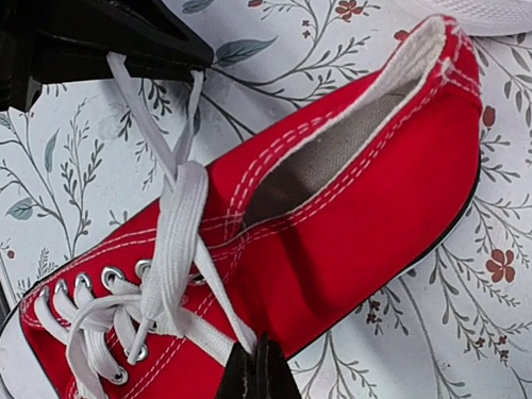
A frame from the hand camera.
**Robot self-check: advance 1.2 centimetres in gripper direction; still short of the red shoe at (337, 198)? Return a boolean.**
true

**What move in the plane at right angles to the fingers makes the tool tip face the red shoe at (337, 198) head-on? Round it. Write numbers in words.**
right by two centimetres / up by three centimetres

